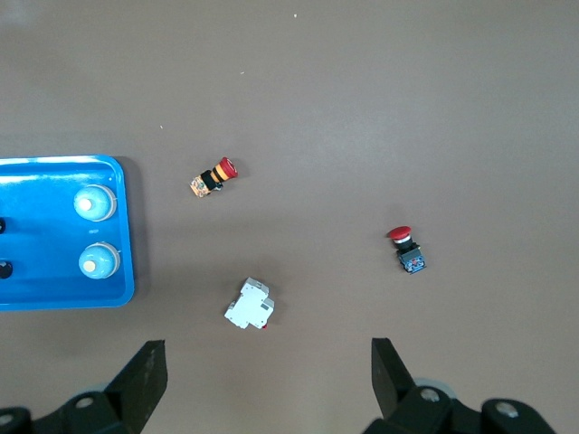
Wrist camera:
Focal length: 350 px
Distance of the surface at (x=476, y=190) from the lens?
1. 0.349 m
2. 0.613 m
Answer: 2
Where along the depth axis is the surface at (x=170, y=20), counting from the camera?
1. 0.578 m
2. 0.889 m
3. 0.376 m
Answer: 1
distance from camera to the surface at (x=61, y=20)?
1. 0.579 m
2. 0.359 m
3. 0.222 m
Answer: 1
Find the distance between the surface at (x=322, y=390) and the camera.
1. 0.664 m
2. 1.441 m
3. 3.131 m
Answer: 1
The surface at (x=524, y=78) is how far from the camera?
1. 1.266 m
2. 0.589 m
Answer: 2
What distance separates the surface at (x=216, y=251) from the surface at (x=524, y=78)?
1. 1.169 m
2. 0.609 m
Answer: 2
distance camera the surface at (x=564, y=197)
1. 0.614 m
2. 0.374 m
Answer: 1
